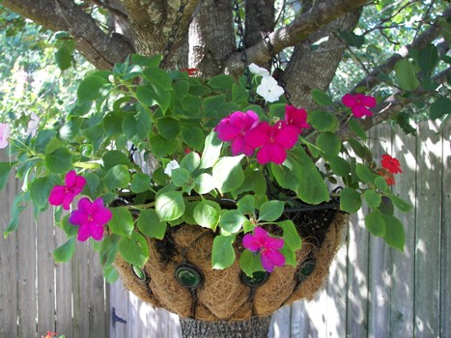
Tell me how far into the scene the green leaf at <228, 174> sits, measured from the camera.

From the lens, the green leaf at <228, 174> is about 114.2 centimeters away.

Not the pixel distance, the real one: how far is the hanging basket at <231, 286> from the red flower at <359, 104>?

distance from the hanging basket at <231, 286> to the red flower at <359, 104> is roughly 33.3 centimeters

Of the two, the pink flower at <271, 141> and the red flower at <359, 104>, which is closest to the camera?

Checking the pink flower at <271, 141> against the red flower at <359, 104>, the one with less depth is the pink flower.

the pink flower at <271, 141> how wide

From the image, the width of the pink flower at <271, 141> is estimated at 5.1 centimeters.

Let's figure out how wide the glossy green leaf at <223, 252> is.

Side to side, the width of the glossy green leaf at <223, 252> is about 2.9 centimeters.

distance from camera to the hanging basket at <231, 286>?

The depth at the hanging basket at <231, 286> is 138.7 centimeters.

